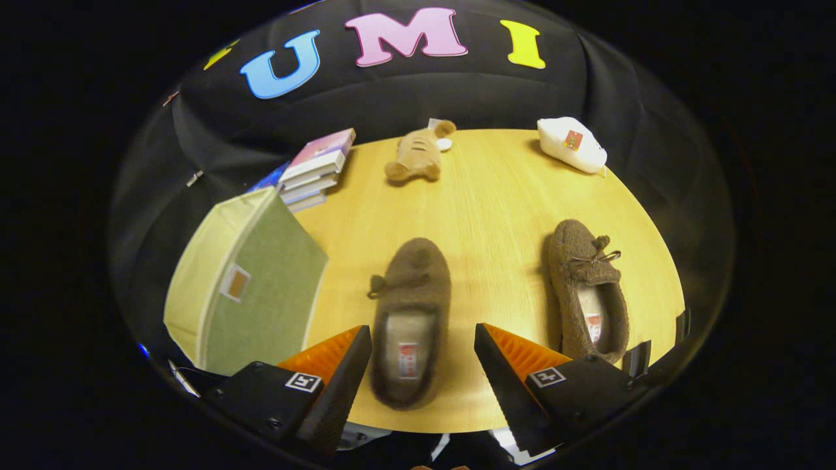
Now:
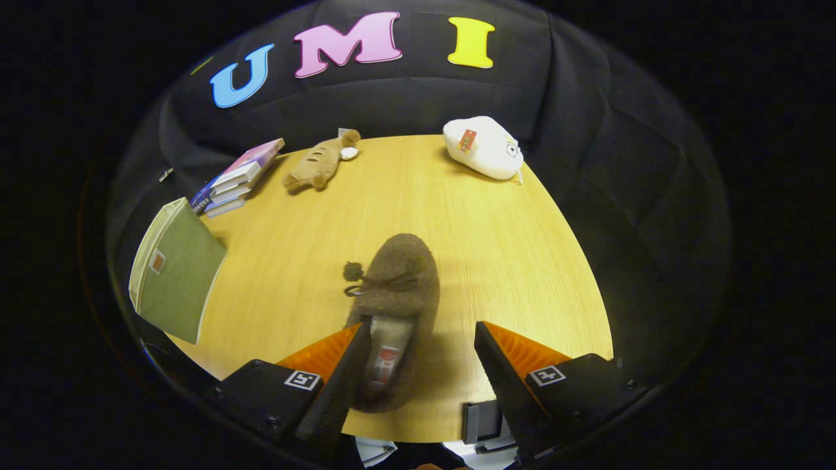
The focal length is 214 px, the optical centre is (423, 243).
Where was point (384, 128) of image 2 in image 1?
[458, 122]
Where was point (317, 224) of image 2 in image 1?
[458, 214]
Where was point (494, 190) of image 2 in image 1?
[587, 183]
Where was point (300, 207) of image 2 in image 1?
[419, 198]
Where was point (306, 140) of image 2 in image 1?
[378, 132]
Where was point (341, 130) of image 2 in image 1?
[432, 121]
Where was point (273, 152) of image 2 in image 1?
[350, 142]
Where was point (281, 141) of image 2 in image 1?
[352, 131]
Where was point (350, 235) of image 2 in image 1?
[505, 223]
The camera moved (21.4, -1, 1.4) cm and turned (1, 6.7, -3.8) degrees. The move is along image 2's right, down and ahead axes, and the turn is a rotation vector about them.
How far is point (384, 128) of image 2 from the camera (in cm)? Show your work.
In image 1: (458, 122)
Lens distortion: too large to triangulate
Estimated depth: about 63.7 cm
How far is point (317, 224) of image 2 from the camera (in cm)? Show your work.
In image 1: (458, 214)
Lens distortion: too large to triangulate
Estimated depth: about 35.8 cm
